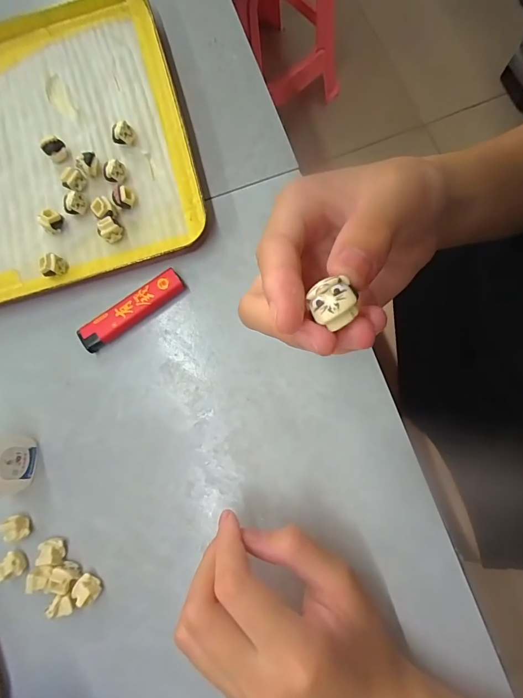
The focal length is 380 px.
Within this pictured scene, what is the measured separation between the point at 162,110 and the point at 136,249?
0.371 ft

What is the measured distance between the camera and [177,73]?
30.2 cm

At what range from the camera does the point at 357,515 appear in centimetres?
22.9

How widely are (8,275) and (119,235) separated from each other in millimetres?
87

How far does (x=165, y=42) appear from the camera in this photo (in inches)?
12.03

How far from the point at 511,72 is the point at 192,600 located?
4.729ft

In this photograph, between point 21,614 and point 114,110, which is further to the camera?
point 114,110

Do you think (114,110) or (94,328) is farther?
(114,110)

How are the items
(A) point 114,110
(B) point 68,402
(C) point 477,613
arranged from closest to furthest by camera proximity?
(C) point 477,613, (B) point 68,402, (A) point 114,110

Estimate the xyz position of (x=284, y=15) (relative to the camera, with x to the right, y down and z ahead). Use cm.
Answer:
(7.1, -100.8, 113.5)

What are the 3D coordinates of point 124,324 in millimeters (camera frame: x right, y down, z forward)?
(-94, -17, 257)

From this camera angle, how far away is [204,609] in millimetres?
162

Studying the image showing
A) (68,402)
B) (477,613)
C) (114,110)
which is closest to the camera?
(477,613)

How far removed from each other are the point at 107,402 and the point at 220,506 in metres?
0.10

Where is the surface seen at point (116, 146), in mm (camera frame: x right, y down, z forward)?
(-112, -156, 289)

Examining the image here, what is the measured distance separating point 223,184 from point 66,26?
0.20 meters

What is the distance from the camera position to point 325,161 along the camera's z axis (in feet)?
3.96

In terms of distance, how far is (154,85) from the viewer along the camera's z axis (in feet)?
0.96

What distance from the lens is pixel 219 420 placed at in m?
0.25

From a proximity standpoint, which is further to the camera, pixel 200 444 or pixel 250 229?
pixel 250 229

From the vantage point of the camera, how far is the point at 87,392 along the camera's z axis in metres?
0.26

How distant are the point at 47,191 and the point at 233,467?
251mm

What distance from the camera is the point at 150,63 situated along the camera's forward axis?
0.30 meters
